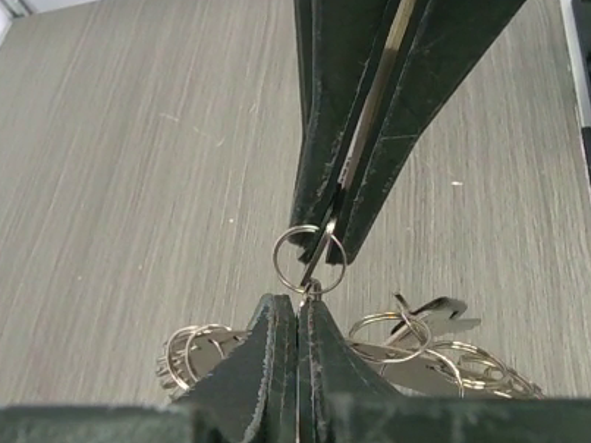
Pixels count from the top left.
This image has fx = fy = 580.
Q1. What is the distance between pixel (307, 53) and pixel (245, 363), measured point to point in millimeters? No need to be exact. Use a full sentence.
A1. The direct distance between pixel (307, 53) and pixel (245, 363) works out to 86 millimetres.

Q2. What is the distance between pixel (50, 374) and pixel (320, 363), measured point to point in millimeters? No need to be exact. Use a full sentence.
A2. The direct distance between pixel (50, 374) and pixel (320, 363) works out to 448 millimetres.

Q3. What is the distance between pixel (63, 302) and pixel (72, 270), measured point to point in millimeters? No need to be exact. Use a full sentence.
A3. The direct distance between pixel (63, 302) and pixel (72, 270) works out to 32 millimetres.

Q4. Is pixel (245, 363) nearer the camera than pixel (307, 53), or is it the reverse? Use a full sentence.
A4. From the camera's viewpoint, the closer of pixel (245, 363) and pixel (307, 53) is pixel (245, 363).

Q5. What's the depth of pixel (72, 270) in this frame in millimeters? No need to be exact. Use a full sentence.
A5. Looking through the camera, pixel (72, 270) is about 533 millimetres away.

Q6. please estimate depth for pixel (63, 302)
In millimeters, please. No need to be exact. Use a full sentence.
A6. Pixel (63, 302) is at a depth of 516 millimetres.

